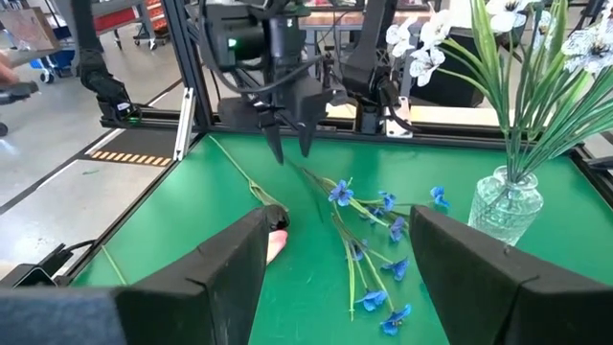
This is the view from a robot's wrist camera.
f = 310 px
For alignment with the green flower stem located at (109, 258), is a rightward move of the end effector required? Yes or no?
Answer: No.
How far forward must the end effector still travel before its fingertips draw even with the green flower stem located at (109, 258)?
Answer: 261 millimetres.
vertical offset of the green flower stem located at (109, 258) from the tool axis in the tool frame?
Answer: 210 millimetres down.
